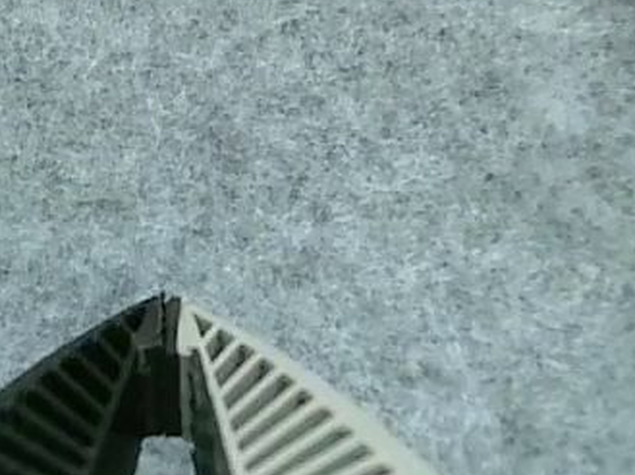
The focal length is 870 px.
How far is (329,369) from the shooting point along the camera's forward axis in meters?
0.137

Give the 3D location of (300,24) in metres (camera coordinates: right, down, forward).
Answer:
(-0.003, -0.034, 0.140)

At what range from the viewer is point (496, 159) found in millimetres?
139

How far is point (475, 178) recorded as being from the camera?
0.139 m

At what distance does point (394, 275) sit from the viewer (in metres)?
0.138

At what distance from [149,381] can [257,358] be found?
0.055 feet

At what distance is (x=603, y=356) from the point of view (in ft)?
0.454

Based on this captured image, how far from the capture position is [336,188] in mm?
138

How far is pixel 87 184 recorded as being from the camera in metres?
0.137

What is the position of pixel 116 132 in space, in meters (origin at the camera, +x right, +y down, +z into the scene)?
(-0.032, -0.017, 0.138)

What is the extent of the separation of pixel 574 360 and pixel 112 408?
7.1 cm

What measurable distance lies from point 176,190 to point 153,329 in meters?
0.026

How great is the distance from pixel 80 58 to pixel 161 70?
0.014m

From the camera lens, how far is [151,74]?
139mm

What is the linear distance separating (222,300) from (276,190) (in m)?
0.019

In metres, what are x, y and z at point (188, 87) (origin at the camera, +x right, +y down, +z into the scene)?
(-0.021, -0.024, 0.139)

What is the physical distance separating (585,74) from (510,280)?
0.113ft

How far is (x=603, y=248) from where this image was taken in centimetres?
13.9
